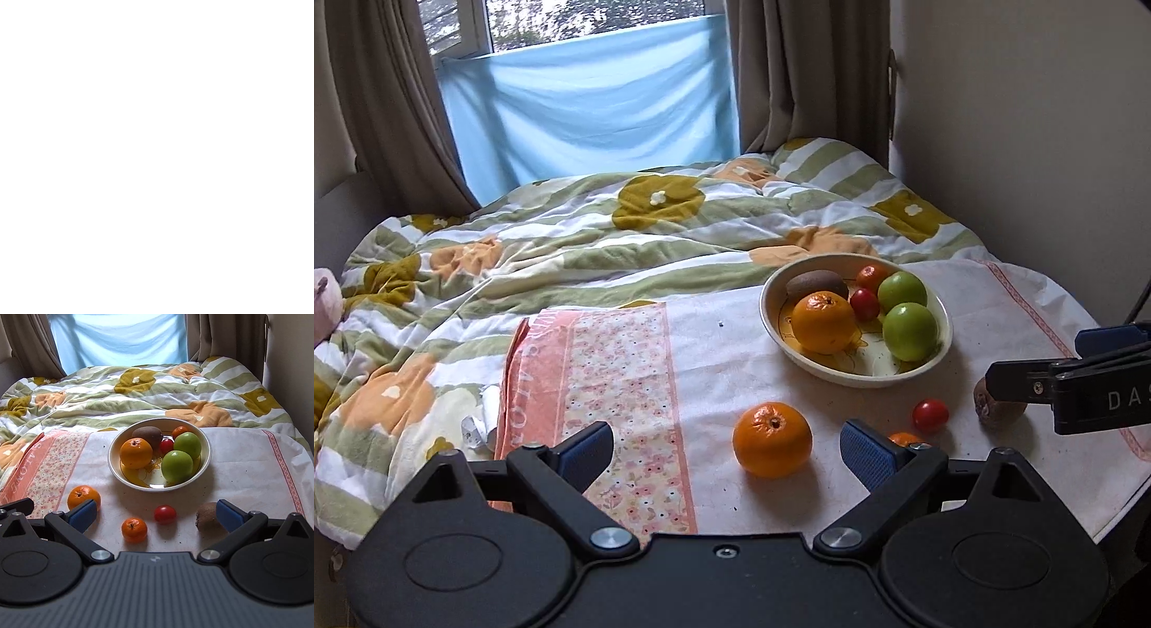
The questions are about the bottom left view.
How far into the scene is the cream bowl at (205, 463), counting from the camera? 32.0 centimeters from the camera.
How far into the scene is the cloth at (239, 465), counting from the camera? 34.5 centimeters from the camera.
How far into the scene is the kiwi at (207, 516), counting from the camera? 24.0 centimeters from the camera.
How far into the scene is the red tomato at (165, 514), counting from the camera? 27.0 centimeters from the camera.
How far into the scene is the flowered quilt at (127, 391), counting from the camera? 96.5 centimeters from the camera.
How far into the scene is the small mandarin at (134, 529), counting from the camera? 25.0 centimeters from the camera.
